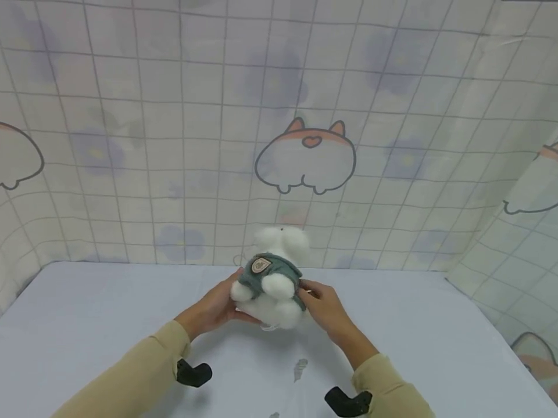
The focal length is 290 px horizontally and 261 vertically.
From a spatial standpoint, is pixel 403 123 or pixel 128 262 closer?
pixel 403 123

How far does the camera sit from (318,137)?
1.843 feet

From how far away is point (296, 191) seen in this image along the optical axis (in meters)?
0.629

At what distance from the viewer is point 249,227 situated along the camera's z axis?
2.200 feet

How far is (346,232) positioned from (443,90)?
1.199 ft

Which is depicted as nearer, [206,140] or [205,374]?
[205,374]

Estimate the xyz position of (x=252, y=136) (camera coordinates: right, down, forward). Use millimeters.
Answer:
(-51, -153, 548)

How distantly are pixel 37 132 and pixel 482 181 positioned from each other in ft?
2.893

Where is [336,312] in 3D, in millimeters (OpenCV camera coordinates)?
(91, 183, 465)

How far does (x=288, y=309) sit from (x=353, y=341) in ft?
0.348

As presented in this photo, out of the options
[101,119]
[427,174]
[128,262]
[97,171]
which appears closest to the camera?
[101,119]

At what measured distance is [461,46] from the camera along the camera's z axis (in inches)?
19.36

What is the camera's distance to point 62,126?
1.624 ft

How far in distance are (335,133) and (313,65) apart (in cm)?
13.8

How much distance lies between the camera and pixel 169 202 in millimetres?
612

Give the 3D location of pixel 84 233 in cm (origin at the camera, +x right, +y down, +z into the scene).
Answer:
(-44.8, 6.2, 64.4)

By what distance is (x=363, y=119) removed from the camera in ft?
1.811

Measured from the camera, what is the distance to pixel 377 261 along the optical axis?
75.3 centimetres

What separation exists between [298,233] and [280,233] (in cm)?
4.2

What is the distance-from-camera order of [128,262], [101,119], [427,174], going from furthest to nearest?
[128,262], [427,174], [101,119]

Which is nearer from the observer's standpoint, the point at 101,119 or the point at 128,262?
the point at 101,119

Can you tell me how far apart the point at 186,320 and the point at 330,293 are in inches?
9.36

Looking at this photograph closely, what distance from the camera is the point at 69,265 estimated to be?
668 mm
